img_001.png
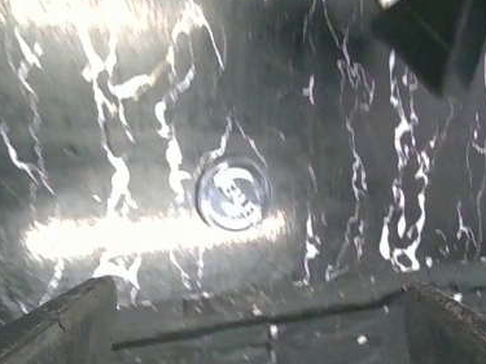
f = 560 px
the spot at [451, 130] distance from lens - 42.4 cm
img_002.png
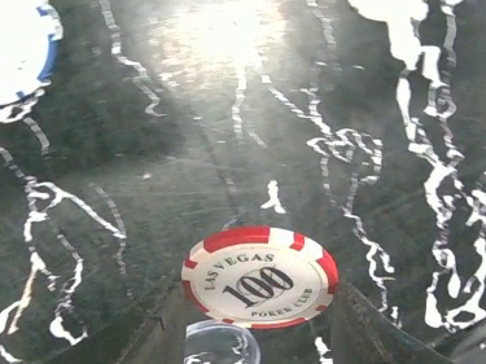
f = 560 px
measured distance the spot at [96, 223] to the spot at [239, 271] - 9.2 cm
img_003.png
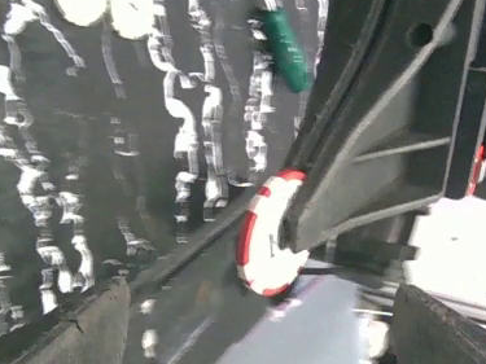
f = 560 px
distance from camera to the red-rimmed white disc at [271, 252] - 16.8 cm
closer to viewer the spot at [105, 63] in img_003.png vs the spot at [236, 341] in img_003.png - The spot at [105, 63] in img_003.png
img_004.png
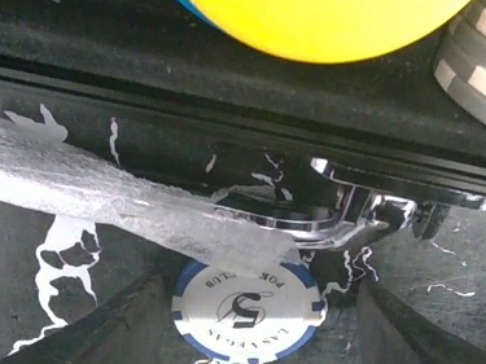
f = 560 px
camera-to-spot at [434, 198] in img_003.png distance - 20.9 cm
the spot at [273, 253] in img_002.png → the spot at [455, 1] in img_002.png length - 14.7 cm
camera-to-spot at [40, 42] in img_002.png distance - 17.7 cm
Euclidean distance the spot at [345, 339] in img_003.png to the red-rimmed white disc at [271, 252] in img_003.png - 76.7 cm
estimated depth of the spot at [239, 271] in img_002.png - 13.6 cm
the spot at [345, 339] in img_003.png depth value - 88.1 cm
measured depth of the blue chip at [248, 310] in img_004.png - 14.8 cm
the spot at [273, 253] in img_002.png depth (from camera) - 13.2 cm
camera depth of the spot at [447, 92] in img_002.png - 23.9 cm
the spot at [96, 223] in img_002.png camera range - 21.1 cm
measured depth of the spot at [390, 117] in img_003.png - 19.4 cm
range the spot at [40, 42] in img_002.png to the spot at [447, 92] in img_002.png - 16.2 cm
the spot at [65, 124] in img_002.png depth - 19.2 cm
